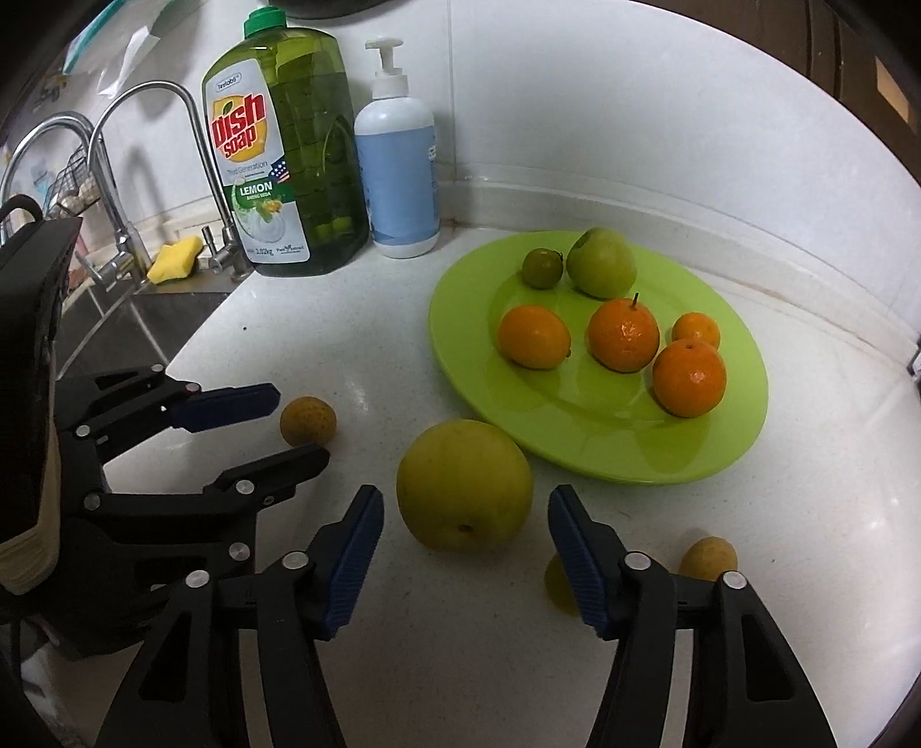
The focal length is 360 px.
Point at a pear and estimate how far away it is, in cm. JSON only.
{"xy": [464, 485], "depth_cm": 10.9}
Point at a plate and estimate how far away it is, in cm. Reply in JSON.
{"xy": [743, 426], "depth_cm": 14.6}
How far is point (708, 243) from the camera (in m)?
0.256
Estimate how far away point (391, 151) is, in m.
0.202
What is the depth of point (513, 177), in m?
0.283
